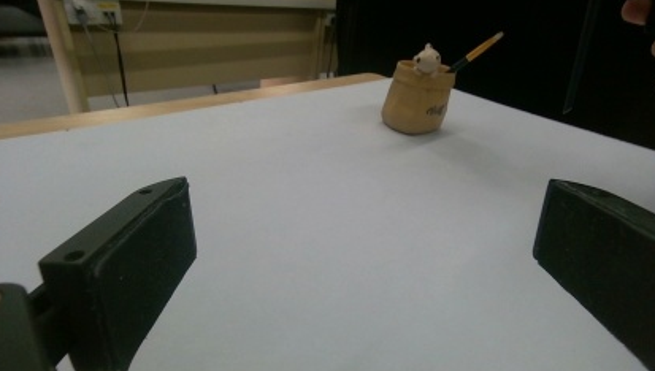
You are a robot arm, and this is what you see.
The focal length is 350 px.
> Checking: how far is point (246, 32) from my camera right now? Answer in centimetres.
166.6 cm.
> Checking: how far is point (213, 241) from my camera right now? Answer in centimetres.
23.4 cm.
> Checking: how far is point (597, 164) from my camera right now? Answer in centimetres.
41.7 cm.
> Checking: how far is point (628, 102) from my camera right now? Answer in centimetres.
81.7 cm.
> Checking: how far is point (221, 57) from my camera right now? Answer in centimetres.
164.7 cm.
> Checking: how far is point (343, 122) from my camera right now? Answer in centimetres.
45.0 cm.
